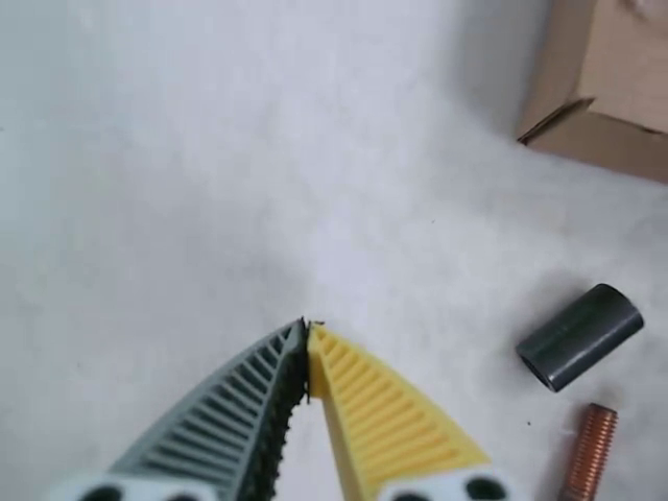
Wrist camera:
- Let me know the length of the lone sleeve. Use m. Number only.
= 0.035
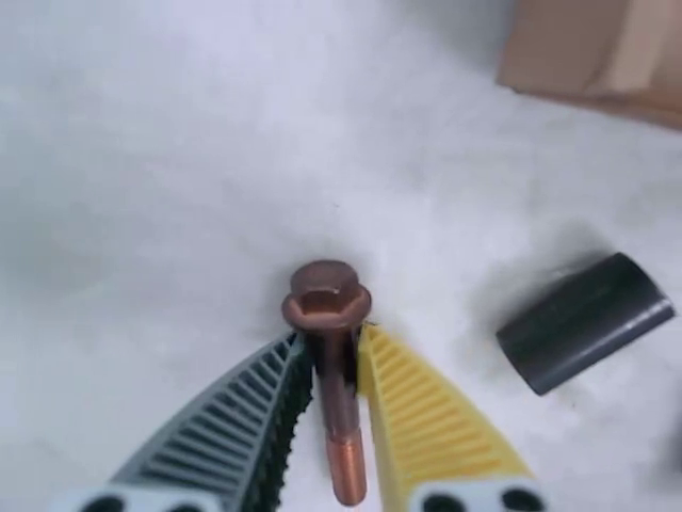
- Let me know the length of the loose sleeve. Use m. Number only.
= 0.035
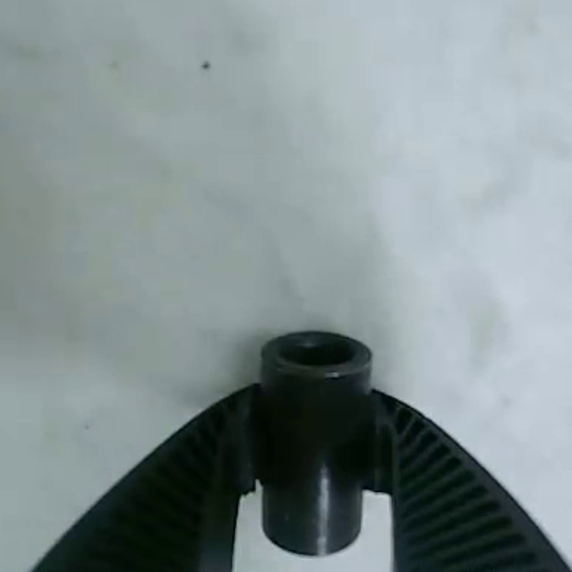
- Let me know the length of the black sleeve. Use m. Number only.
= 0.042
